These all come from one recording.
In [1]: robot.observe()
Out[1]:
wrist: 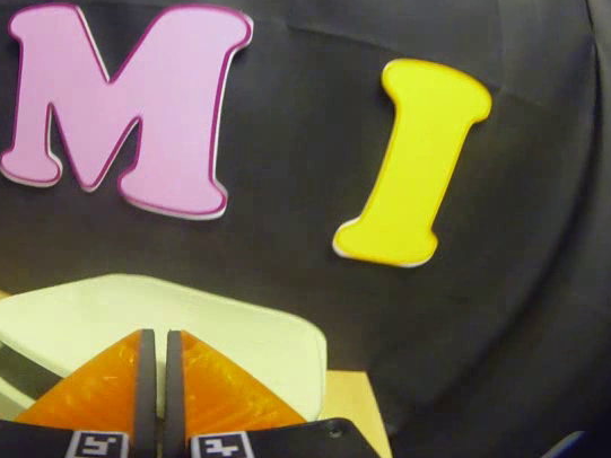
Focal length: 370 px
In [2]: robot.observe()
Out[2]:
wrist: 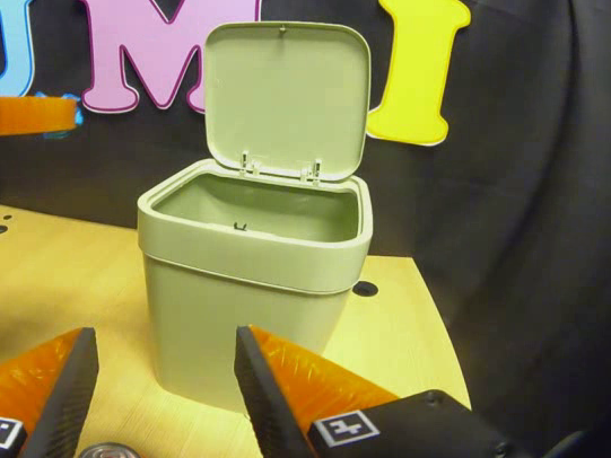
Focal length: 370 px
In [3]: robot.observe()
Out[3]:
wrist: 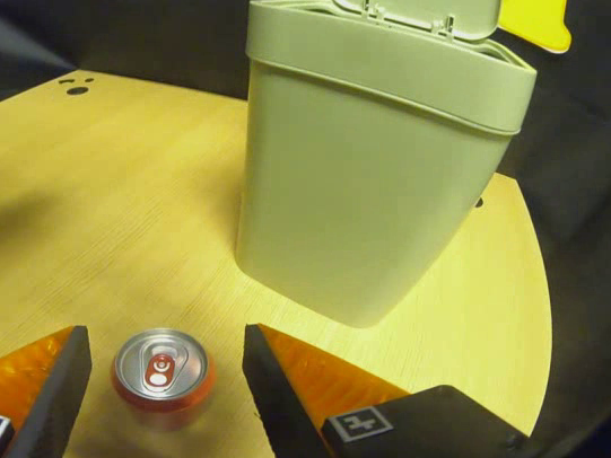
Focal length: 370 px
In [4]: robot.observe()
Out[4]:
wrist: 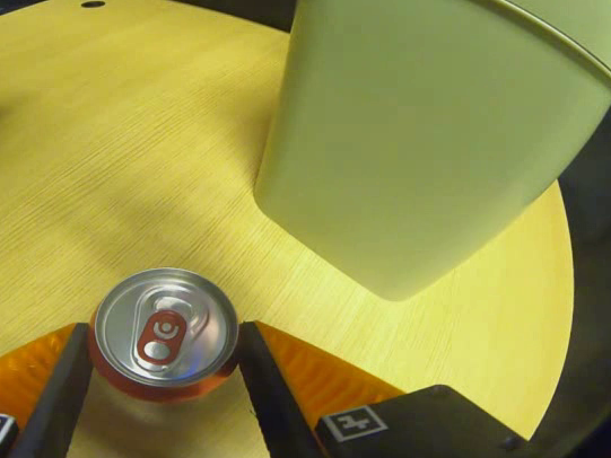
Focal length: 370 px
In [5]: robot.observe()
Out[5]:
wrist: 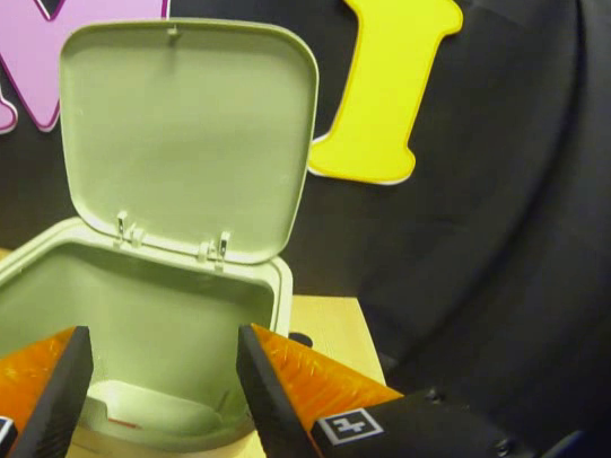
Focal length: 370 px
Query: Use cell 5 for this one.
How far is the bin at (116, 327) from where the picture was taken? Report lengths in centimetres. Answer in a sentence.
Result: The camera sees the bin at (116, 327) at a depth of 34.9 cm.
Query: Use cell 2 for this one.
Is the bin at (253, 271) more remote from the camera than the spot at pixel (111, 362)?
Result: no
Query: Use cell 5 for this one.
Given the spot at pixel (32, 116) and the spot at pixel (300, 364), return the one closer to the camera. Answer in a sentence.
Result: Between the spot at pixel (32, 116) and the spot at pixel (300, 364), the lens is nearest to the spot at pixel (300, 364).
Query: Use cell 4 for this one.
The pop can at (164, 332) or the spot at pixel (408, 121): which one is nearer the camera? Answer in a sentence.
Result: Of the spot at pixel (408, 121) and the pop can at (164, 332), the one nearer the lens is the pop can at (164, 332).
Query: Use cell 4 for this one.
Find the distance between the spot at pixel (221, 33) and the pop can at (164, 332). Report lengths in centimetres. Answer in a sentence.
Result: A string stretched from the spot at pixel (221, 33) to the pop can at (164, 332) would measure 59.0 cm.
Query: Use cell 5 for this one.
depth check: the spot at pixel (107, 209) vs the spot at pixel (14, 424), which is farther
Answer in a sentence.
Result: Of the spot at pixel (107, 209) and the spot at pixel (14, 424), the one sitting further away is the spot at pixel (107, 209).
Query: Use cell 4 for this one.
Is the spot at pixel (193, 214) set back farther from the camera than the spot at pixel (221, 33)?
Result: no
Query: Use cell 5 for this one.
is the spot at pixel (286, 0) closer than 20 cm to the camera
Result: no
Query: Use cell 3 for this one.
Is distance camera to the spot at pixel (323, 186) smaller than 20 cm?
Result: no
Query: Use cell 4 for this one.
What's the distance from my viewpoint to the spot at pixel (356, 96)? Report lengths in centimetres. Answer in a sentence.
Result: The camera sees the spot at pixel (356, 96) at a depth of 19.8 cm.
